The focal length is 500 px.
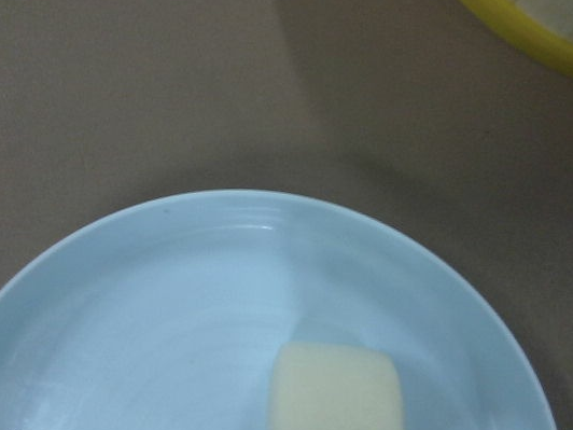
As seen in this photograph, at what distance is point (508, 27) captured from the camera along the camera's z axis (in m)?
0.148

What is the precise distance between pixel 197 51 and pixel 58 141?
2.08 inches

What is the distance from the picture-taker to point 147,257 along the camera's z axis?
0.150 metres

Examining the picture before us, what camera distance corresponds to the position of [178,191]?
15.9 cm

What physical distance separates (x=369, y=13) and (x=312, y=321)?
0.321 ft

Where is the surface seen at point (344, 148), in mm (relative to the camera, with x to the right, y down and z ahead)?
(18, -21, 157)

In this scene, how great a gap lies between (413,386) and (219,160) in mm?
92

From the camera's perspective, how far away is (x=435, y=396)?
0.499 feet

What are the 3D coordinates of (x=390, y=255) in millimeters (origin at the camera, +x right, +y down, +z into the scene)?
(30, 12, 143)

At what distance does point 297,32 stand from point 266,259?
72 millimetres

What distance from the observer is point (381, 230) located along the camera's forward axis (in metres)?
0.138

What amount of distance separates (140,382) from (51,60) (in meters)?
0.105

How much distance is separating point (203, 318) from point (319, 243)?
0.043 metres

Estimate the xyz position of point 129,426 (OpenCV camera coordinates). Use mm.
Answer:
(-48, 65, 155)

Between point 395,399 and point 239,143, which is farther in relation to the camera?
point 239,143

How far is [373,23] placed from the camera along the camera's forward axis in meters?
0.157

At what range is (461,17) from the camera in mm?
156

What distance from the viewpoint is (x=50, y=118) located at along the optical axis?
0.524 feet

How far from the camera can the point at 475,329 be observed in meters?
0.142
